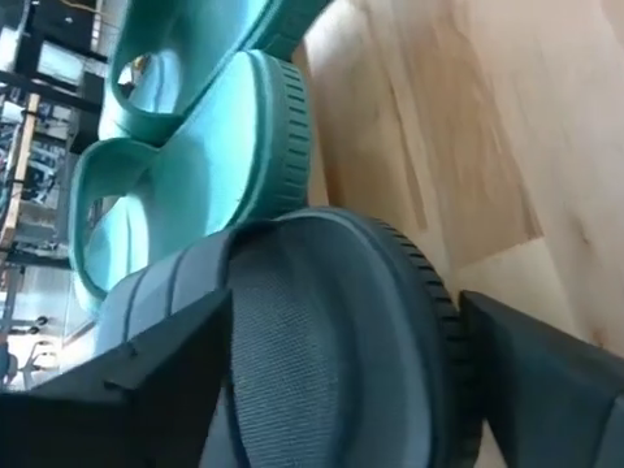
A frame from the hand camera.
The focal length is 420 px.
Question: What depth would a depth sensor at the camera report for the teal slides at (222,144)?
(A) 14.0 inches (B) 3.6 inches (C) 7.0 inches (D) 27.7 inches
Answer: (C)

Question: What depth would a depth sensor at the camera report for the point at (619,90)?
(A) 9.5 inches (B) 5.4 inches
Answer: (B)

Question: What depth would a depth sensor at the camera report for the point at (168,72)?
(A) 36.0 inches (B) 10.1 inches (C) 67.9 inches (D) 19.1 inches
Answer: (B)

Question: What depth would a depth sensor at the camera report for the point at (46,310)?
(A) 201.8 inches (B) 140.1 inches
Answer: (B)

